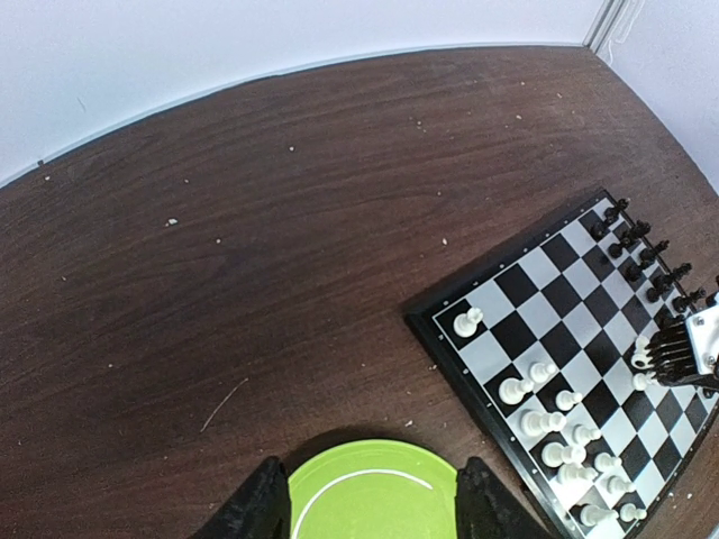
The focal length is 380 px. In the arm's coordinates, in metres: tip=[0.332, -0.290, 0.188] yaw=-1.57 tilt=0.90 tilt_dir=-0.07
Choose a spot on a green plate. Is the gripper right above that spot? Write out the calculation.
Green plate: at (371, 489)
Going straight down, the gripper lands at: (350, 464)
Offset right in the image ≈ 0.015 m
Offset up in the image ≈ -0.018 m
Image right, in the arm's axes = (cos(yaw), sin(yaw)) = (cos(-1.57), sin(-1.57)) = (0.001, -1.000)
Image up, in the arm's axes = (-sin(yaw), cos(yaw)) = (1.000, 0.001)
Move = offset right × image right + offset up × image up = 0.015 × (0.001, -1.000) + (-0.018) × (1.000, 0.001) = (-0.018, -0.015) m
Target = tip + move = (0.332, -0.290) + (-0.018, -0.015) = (0.314, -0.305) m
Distance to move = √((-0.018)² + (-0.015)²) = 0.023 m
Lined up (within 0.02 m)? 0.023 ≥ 0.02, so no
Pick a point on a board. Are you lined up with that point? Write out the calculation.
Board: at (557, 302)
Going straight down, the gripper lands at: (350, 464)
Offset right in the image ≈ 0.173 m
Offset up in the image ≈ 0.124 m
Image right, in the arm's axes = (cos(yaw), sin(yaw)) = (cos(-1.57), sin(-1.57)) = (0.001, -1.000)
Image up, in the arm's axes = (-sin(yaw), cos(yaw)) = (1.000, 0.001)
Move = offset right × image right + offset up × image up = 0.173 × (0.001, -1.000) + 0.124 × (1.000, 0.001) = (0.124, -0.173) m
Target = tip + move = (0.332, -0.290) + (0.124, -0.173) = (0.456, -0.463) m
Distance to move = √(0.124² + (-0.173)²) = 0.213 m
Lined up (within 0.02 m)? 0.213 ≥ 0.02, so no
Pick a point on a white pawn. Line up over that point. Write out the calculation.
White pawn: at (512, 390)
Going straight down, the gripper lands at: (350, 464)
Offset right in the image ≈ 0.115 m
Offset up in the image ≈ 0.050 m
Image right, in the arm's axes = (cos(yaw), sin(yaw)) = (cos(-1.57), sin(-1.57)) = (0.001, -1.000)
Image up, in the arm's axes = (-sin(yaw), cos(yaw)) = (1.000, 0.001)
Move = offset right × image right + offset up × image up = 0.115 × (0.001, -1.000) + 0.050 × (1.000, 0.001) = (0.050, -0.115) m
Target = tip + move = (0.332, -0.290) + (0.050, -0.115) = (0.382, -0.405) m
Distance to move = √(0.050² + (-0.115)²) = 0.125 m
Lined up before the move (within 0.02 m)? 0.125 ≥ 0.02, so no
